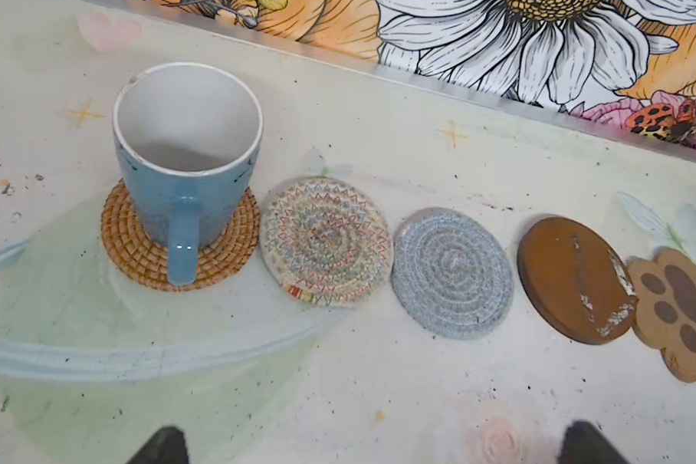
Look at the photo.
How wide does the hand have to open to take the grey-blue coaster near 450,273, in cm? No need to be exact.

It measures about 11 cm.

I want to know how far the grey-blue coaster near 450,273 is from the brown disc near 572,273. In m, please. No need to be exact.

It's about 0.12 m.

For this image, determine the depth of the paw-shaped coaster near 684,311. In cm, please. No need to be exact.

Maybe 47 cm.

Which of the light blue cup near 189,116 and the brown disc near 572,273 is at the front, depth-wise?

The light blue cup sits closer.

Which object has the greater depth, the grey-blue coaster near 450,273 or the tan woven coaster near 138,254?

The grey-blue coaster, by depth.

